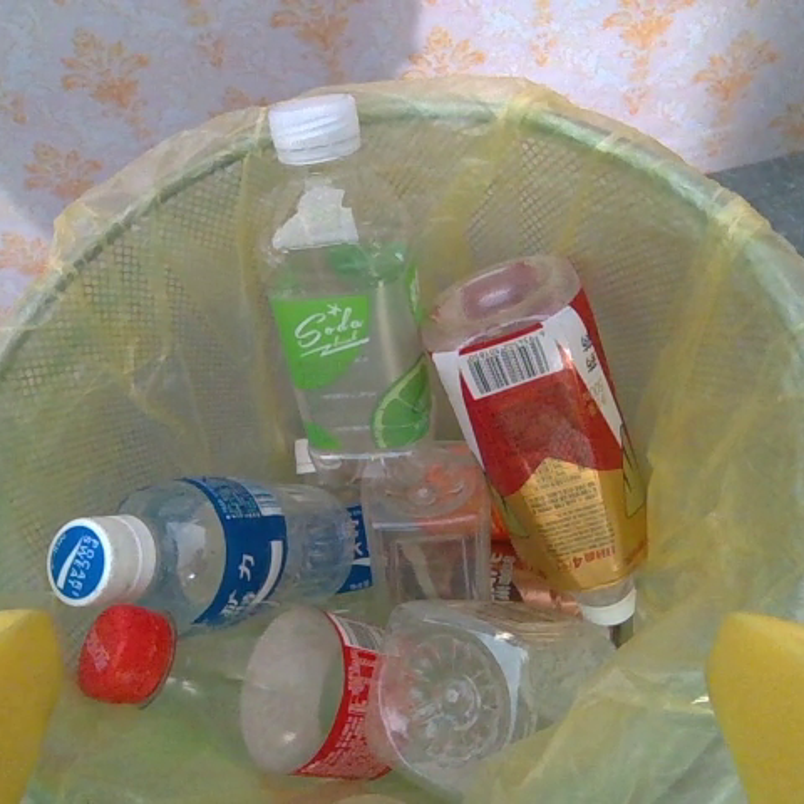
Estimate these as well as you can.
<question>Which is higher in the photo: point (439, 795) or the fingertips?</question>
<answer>The fingertips.</answer>
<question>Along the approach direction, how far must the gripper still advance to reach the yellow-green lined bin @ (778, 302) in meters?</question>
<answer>0.099 m.</answer>
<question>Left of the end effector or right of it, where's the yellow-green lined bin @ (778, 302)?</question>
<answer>Right.</answer>
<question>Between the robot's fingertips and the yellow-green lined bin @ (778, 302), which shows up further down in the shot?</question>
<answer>The robot's fingertips.</answer>
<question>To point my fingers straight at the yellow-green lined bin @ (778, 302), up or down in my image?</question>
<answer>Up.</answer>
